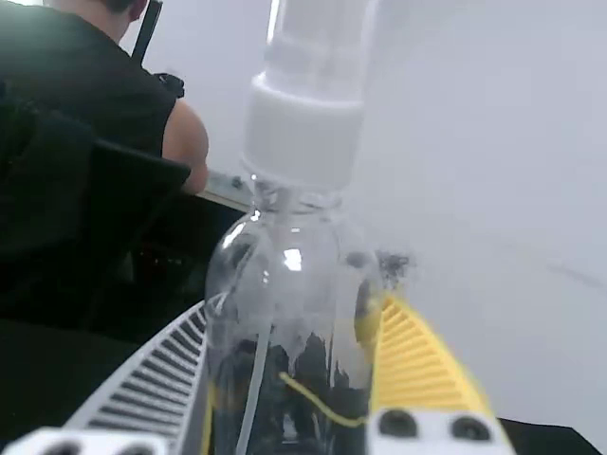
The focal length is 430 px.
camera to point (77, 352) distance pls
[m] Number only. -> 0.397
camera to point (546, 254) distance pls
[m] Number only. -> 0.755
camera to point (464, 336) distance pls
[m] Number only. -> 0.842
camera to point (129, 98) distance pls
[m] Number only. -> 0.619
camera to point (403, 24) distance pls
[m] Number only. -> 1.219
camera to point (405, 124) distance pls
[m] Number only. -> 1.143
